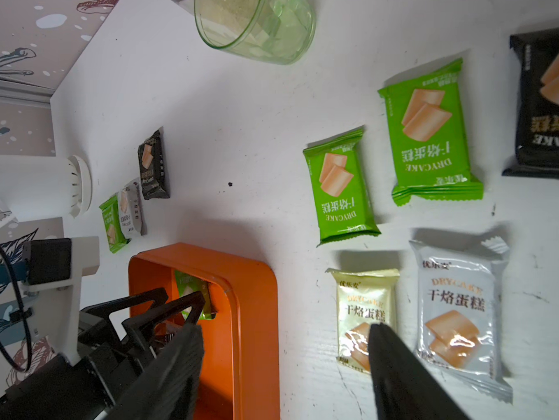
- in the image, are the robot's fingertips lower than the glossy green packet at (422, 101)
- Yes.
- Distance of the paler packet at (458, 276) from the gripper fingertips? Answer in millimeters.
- About 134mm.
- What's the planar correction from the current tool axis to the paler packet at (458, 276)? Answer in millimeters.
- Right 109mm, down 39mm.
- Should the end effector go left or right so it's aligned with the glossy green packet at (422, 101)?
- Right.
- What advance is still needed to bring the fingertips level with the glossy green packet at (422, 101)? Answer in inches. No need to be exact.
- About 5in.
